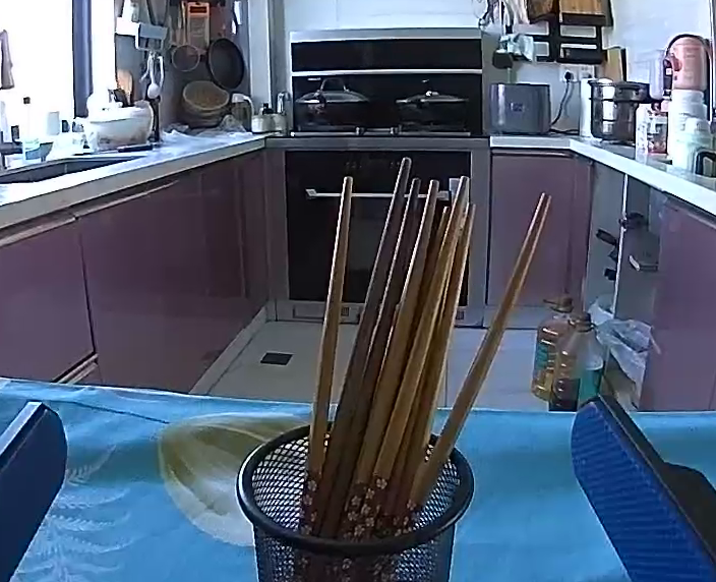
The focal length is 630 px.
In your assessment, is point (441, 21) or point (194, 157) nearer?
point (194, 157)

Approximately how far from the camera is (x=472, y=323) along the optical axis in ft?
8.379

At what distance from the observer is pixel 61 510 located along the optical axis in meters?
0.325

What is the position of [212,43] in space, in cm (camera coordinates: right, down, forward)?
(-69.1, -117.7, 275.2)

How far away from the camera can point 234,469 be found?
38.0 centimetres

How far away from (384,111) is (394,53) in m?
0.322

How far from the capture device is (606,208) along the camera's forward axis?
195.9 cm

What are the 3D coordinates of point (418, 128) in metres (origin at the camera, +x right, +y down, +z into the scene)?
(0.254, -0.662, 2.497)

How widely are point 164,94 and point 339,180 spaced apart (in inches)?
34.89

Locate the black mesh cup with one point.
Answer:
(355, 568)

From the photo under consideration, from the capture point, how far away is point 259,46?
279.7 centimetres

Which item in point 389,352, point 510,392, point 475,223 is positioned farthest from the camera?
point 475,223

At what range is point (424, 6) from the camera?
106.61 inches

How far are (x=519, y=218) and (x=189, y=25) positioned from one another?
171.5 centimetres

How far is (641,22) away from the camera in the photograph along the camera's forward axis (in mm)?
2159

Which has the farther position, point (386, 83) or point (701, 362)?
point (386, 83)

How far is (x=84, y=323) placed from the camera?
1221mm

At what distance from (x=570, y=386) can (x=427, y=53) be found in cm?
162.6
